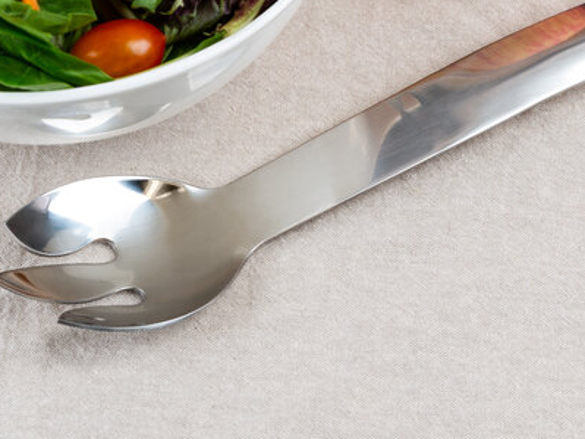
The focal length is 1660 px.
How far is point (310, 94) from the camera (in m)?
0.641
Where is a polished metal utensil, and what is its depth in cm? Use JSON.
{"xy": [364, 149], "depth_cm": 60.0}
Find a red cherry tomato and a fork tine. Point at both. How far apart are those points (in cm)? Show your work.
Red cherry tomato: at (122, 47), depth ~ 56.0 cm
Fork tine: at (126, 316), depth ~ 55.6 cm
Offset in the image plane ~ 9.0 cm
Depth offset = 56.0 - 55.6 = 0.4 cm
Straight-line distance = sqrt(offset in the image plane**2 + depth offset**2) = sqrt(9.0**2 + 0.4**2) = 9.0 cm
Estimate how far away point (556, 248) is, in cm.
59.9
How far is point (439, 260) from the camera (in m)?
0.592
